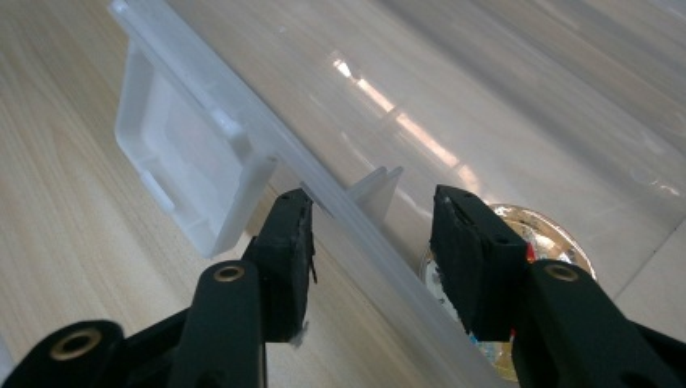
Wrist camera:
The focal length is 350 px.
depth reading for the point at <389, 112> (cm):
20
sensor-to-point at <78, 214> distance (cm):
18
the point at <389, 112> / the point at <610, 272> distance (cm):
14
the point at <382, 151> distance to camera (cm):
19
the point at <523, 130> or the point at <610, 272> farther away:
point at <523, 130>
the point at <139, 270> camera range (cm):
17
